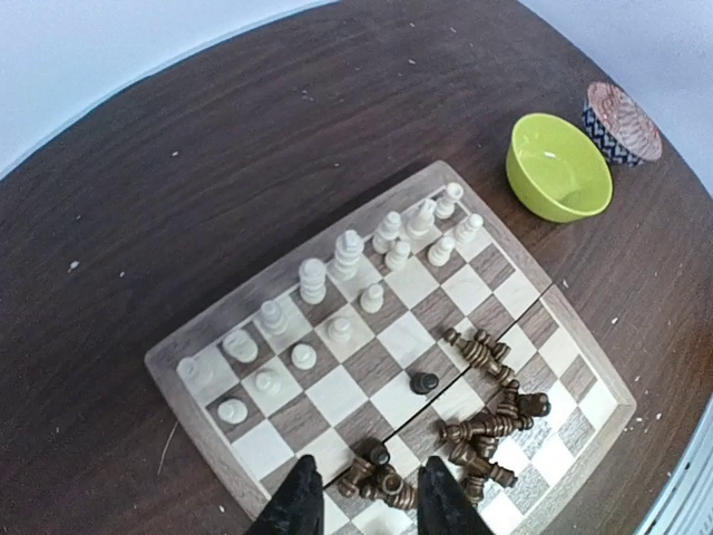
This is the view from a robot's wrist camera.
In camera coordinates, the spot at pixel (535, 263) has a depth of 29.0 cm.
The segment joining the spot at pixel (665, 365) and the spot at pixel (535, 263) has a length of 20.9 cm.
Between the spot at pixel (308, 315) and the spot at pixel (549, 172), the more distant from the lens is the spot at pixel (549, 172).
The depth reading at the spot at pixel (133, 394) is 23.8 cm.
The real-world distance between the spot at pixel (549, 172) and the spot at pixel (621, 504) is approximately 33.8 cm.
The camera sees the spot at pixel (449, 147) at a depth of 34.9 cm.
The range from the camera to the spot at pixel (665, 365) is 30.7 cm.
